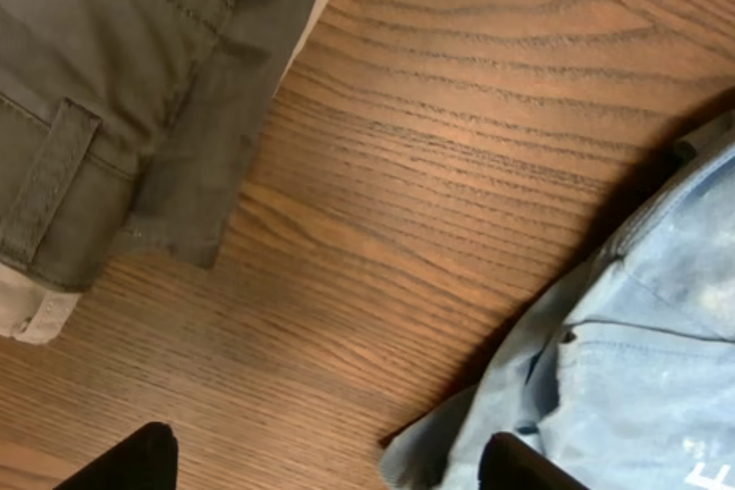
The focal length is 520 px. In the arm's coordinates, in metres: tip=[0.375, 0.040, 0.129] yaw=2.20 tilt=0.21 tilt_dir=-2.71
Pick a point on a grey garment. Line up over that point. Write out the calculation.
Grey garment: pixel (11, 88)
Going straight down, the gripper lands at: (319, 268)
Offset right in the picture ≈ -0.080 m
Offset up in the picture ≈ 0.068 m
Picture right, in the arm's axes = (cos(yaw), sin(yaw)) = (cos(2.20), sin(2.20)) = (-0.589, 0.808)
Picture up, in the arm's axes = (-sin(yaw), cos(yaw)) = (-0.808, -0.589)
Move = offset right × picture right + offset up × picture up = -0.080 × (-0.589, 0.808) + 0.068 × (-0.808, -0.589) = (-0.008, -0.105) m
Target = tip + move = (0.375, 0.040) + (-0.008, -0.105) = (0.367, -0.065) m
Length of the move = √((-0.008)² + (-0.105)²) = 0.105 m
Already lined up (within 0.02 m)? 0.105 ≥ 0.02, so no
